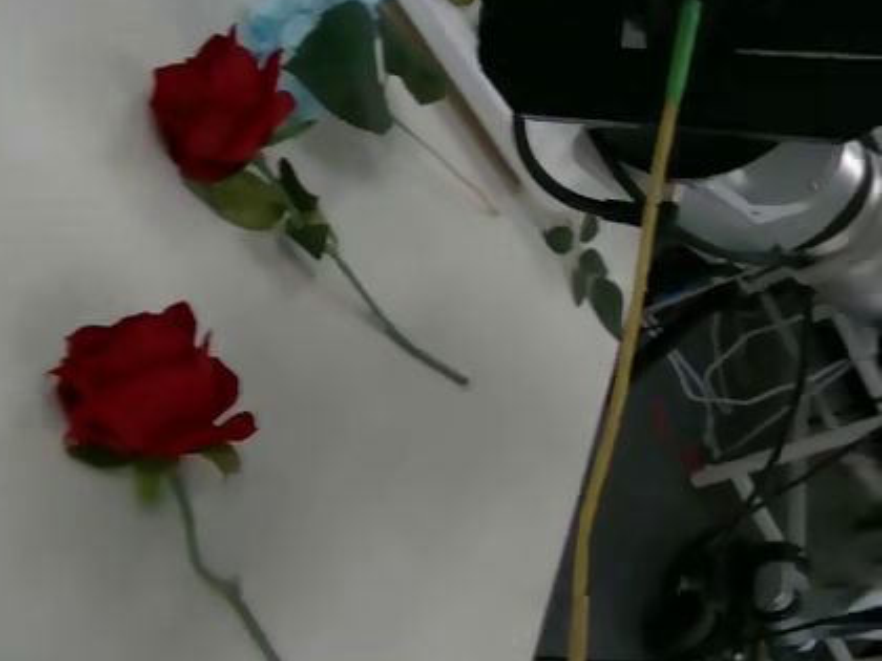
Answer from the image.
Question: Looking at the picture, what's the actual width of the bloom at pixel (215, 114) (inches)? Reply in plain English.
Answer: To grasp the bloom at pixel (215, 114), the gripper must open about 3.0 inches.

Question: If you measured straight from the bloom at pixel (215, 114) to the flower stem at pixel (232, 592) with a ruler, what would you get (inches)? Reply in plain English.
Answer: The bloom at pixel (215, 114) and the flower stem at pixel (232, 592) sit about 10.1 inches from each other.

